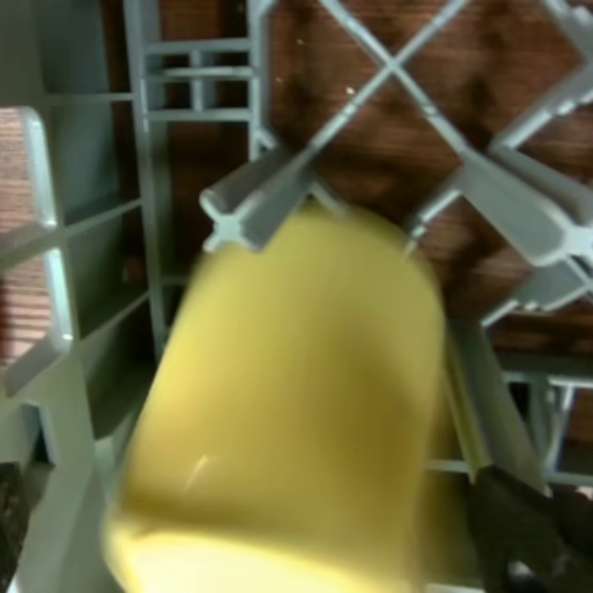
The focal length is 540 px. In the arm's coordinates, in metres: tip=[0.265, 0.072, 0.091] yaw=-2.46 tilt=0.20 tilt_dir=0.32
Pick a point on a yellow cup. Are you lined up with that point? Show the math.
Yellow cup: pixel (279, 410)
Where the gripper would land: (256, 461)
Error right in the picture ≈ 0.003 m
Error up in the picture ≈ 0.005 m
Picture right, in the arm's axes = (cos(yaw), sin(yaw)) = (cos(-2.46), sin(-2.46)) = (-0.777, -0.630)
Picture up, in the arm's axes = (-sin(yaw), cos(yaw)) = (0.630, -0.777)
Move = error right * picture right + error up * picture up = 0.003 * (-0.777, -0.630) + 0.005 * (0.630, -0.777) = (0.001, -0.006) m
New position = tip + move = (0.265, 0.072) + (0.001, -0.006) = (0.266, 0.066) m
Distance to move = sqrt(0.001^2 + (-0.006)^2) = 0.006 m
Lined up (within 0.02 m)? 0.006 < 0.02, so yes
